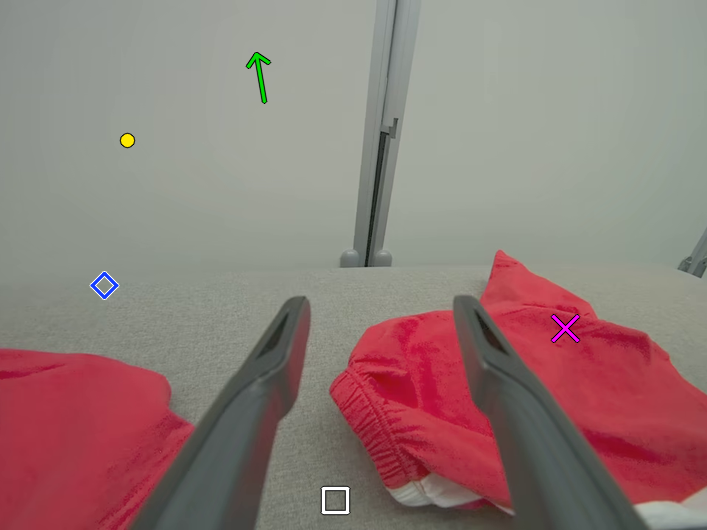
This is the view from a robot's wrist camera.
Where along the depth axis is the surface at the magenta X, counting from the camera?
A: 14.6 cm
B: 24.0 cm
B

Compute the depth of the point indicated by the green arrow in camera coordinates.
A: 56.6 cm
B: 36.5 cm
A

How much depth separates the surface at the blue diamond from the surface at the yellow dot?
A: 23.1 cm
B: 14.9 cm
A

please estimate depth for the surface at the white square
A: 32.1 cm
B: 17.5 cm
B

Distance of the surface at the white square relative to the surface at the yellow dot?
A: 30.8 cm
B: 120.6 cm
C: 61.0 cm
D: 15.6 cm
C

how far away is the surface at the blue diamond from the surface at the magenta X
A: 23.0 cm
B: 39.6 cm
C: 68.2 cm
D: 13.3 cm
B

